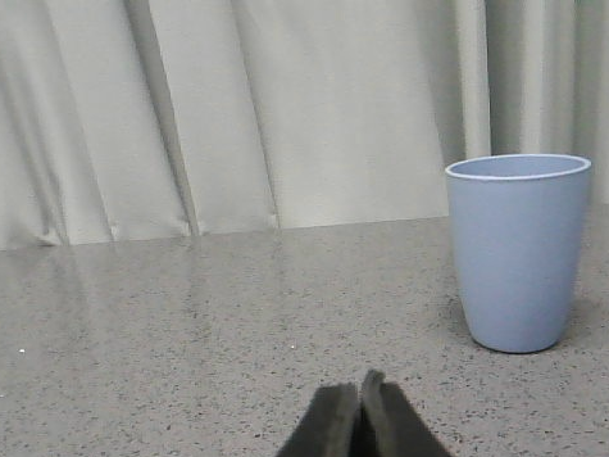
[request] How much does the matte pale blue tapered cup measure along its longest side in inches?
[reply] 4.8 inches
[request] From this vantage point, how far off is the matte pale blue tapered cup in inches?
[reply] 12.7 inches
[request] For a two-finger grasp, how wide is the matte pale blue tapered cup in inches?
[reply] 2.7 inches
